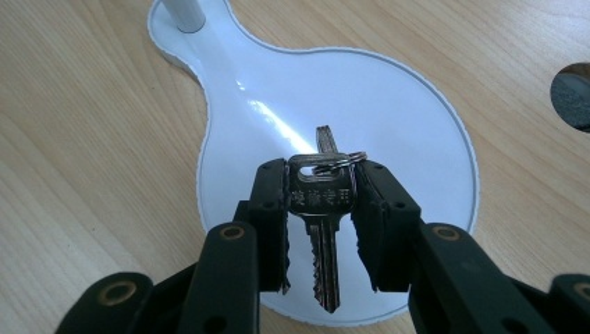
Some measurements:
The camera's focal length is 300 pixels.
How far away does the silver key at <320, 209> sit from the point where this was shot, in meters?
0.088 m
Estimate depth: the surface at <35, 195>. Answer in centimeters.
20.1 cm
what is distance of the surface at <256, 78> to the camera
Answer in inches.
7.7 in
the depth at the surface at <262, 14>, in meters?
0.217 m
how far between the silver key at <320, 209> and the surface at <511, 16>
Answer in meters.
0.222 m
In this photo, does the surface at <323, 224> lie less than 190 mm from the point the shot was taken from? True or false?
true
